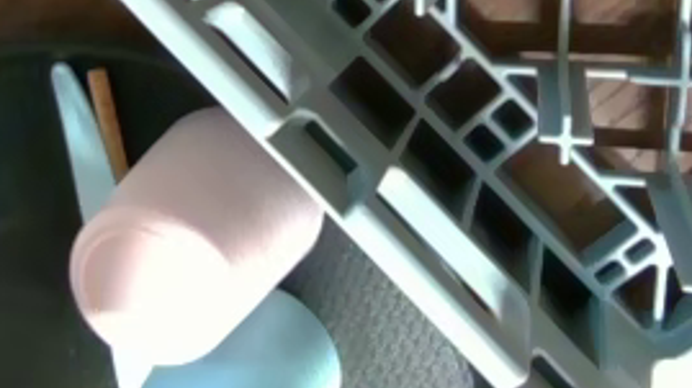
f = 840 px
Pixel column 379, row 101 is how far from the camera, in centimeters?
28.4 centimeters
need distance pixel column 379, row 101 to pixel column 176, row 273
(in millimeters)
88 millimeters
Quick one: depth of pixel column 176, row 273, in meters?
0.265 meters
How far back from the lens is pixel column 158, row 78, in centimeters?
32.8 centimeters
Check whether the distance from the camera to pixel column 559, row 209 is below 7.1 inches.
No
